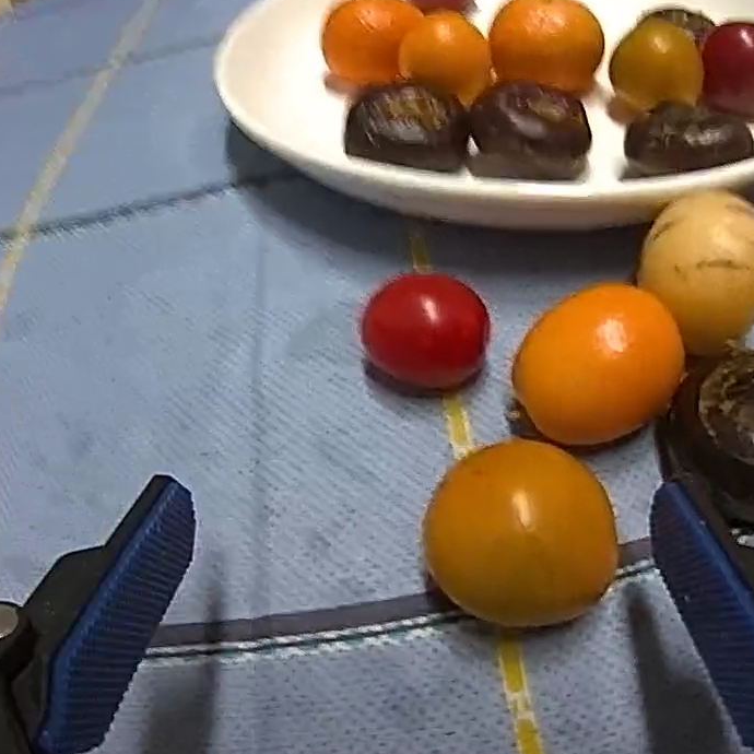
Starting above the orange-yellow tomato located at (521,533), does the gripper need to move right in the image to reach the pale yellow fruit located at (707,271)?
Answer:
Yes
If the robot shifts sideways to the camera's right, does it go toward or away from the orange-yellow tomato located at (521,533)?
Answer:
Toward
If you read the image row by row starting at the top edge, which of the pale yellow fruit located at (707,271) or the orange-yellow tomato located at (521,533) comes up first?
Answer:
The pale yellow fruit
Which direction, as seen by the camera, would carry the pale yellow fruit located at (707,271) toward the red cherry tomato located at (426,331) rather than away from it: right or left?
Answer:
Left
